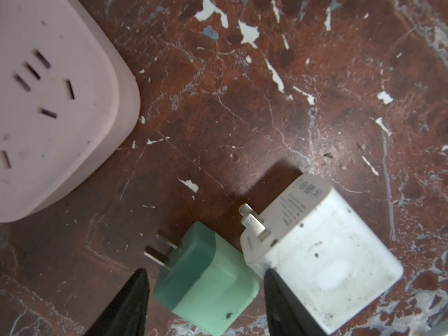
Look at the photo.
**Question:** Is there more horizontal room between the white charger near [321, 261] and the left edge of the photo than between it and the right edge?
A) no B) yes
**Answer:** B

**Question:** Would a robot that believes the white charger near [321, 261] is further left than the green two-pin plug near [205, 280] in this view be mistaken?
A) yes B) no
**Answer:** A

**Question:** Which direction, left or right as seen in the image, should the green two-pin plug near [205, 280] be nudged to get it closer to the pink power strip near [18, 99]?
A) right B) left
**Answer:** B

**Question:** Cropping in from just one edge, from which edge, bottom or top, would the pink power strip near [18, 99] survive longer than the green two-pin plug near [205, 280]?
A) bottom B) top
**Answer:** A

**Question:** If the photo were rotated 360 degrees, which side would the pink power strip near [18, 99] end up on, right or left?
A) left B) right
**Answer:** A

